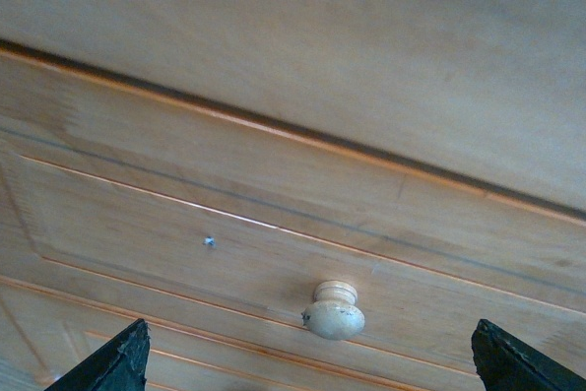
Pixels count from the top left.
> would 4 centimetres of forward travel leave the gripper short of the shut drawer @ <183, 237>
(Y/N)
Y
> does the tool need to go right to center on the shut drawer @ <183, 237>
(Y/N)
N
